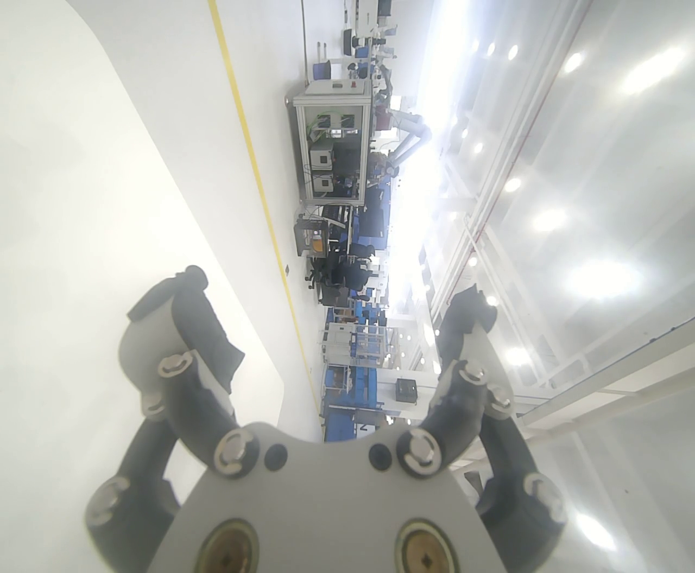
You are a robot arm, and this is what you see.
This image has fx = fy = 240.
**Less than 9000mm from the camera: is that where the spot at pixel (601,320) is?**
yes

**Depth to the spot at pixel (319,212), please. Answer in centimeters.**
361.0cm

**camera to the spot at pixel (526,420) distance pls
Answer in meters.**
4.919m

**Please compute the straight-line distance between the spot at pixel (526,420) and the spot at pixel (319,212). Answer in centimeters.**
579.3cm

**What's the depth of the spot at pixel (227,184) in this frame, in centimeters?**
159.9cm

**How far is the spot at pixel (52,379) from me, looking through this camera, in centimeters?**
20.9cm

